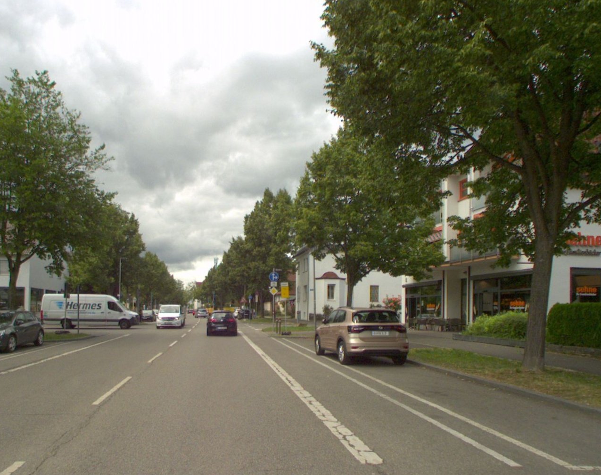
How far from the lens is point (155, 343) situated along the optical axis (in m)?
18.9

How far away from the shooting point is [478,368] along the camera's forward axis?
11332 mm

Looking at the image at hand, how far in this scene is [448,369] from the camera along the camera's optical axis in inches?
436

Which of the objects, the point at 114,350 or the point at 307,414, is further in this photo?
the point at 114,350

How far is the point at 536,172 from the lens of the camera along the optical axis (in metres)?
10.2

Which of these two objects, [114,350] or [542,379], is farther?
[114,350]

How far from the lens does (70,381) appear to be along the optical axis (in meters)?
8.41

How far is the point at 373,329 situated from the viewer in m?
12.3

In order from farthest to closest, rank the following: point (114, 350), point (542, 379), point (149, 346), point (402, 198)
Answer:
point (149, 346), point (114, 350), point (402, 198), point (542, 379)

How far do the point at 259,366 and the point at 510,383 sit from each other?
5.51m

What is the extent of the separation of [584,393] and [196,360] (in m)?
8.93

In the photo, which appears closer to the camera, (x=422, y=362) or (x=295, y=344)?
(x=422, y=362)

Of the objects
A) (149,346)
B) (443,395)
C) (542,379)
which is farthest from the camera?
(149,346)

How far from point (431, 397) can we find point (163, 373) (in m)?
5.72

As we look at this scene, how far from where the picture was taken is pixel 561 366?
11628mm

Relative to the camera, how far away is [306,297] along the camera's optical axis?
52.3m

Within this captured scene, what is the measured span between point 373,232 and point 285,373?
12.7m

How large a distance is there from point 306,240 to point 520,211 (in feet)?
43.5

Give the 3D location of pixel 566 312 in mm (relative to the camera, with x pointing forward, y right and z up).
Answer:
(14918, 7564, -2313)

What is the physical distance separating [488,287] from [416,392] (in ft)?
67.3

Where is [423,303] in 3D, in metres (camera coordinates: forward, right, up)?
(32.04, 7.77, -4.44)

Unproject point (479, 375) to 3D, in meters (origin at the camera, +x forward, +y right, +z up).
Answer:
(10.20, 3.67, -2.92)

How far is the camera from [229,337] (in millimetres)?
23444
